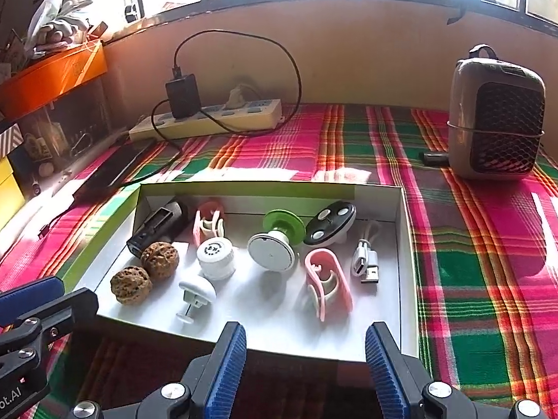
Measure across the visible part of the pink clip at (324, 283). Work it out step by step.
Actual size ≈ 2.4 cm
Edge pixels: (308, 289), (344, 276)
Apparent size = √((344 − 308)² + (289 − 276)²) = 38 px
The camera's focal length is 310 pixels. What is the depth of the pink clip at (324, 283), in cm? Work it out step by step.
Distance from the camera = focal length × actual size ÷ apparent size = 310 × 2.4 ÷ 38 = 19.6 cm
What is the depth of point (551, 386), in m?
0.136
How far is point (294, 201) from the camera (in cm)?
25.8
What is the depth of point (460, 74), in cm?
24.2
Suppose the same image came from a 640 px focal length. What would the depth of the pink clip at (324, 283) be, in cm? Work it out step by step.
Distance from the camera = focal length × actual size ÷ apparent size = 640 × 2.4 ÷ 38 = 40.4 cm
